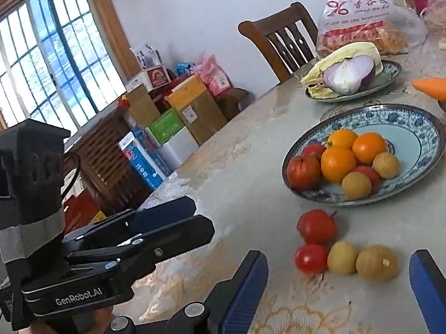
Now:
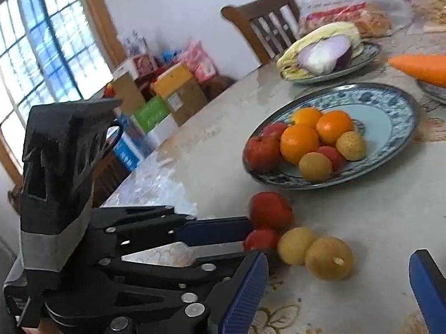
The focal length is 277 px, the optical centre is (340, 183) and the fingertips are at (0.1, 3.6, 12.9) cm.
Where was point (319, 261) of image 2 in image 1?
[365, 269]
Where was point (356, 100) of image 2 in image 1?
[383, 121]
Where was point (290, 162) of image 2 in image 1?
[330, 181]
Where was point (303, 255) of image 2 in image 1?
[350, 264]
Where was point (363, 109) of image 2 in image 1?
[391, 129]
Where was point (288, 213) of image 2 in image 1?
[334, 227]
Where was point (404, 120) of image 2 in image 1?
[430, 141]
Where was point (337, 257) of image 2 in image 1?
[382, 265]
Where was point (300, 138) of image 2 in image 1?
[338, 158]
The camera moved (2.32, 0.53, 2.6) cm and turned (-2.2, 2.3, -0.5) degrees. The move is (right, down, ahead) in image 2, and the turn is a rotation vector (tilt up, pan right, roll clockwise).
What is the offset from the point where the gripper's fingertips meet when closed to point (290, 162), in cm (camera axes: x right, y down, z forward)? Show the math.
In image 1: (330, 181)
Lens distortion: small
Corrected for the turn = (330, 181) rotated by (2.2, -2.3, 0.5) degrees = (319, 170)
Disparity in x = 319 - 290 = 29 px
Pixels from centre = 319 - 340 = -21 px
Depth = (focal length · move right - pixels from centre · move ahead) / disparity = (277 · 2.32 - (-21) · 2.6) / 29 = (642.64 - (-54.6)) / 29 = 697.24 / 29 = 24.0 cm
Right of the camera = (x - centre x) · depth / focal length = (290 - 340) · 24.0 / 277 = -4.3 cm
Down from the camera = (y - centre y) · depth / focal length = (162 - 183) · 24.0 / 277 = -1.8 cm
Offset = (right, down, depth) - fingertips = (-4.3, -1.8, 24.0) - (0.1, 3.6, 12.9) = (-4.4, -5.4, 11.1) cm
If I closed now, would that point be between the fingertips? no
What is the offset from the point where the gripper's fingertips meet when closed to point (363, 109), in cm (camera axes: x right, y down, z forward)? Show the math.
In image 1: (391, 129)
Lens distortion: too large to triangulate
Estimated depth ≈ 29.3 cm
Right of the camera ≈ 2.5 cm
Down from the camera ≈ -8.1 cm
Offset = (right, down, depth) - fingertips = (2.5, -8.1, 29.3) - (0.1, 3.6, 12.9) = (2.4, -11.7, 16.4) cm
If I closed now, would that point be between the fingertips? no
